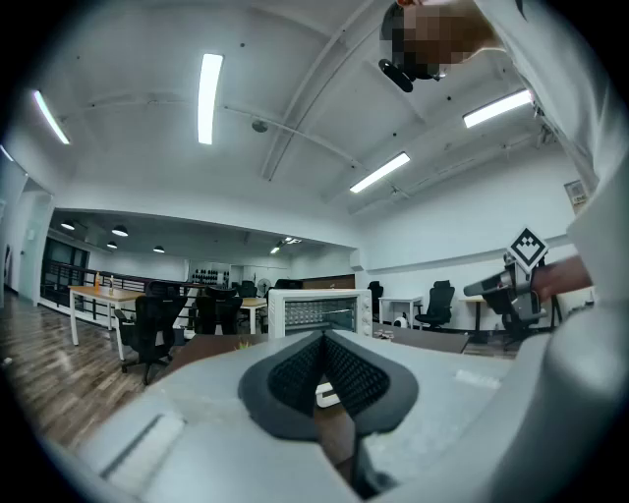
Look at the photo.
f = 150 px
the oven seen at 315,312 z distance from camera	2.5 feet
true distance the oven seen at 315,312 to the point at 450,206	10.6 feet
the point at 332,262 depth from viewpoint	16.4 feet
the point at 270,131 range from camera	6.5 feet
closer to viewer the point at 241,248 vs the point at 327,252	The point at 241,248
the point at 274,195 range from camera	10.0 feet
range to the point at 450,206	7.3 feet
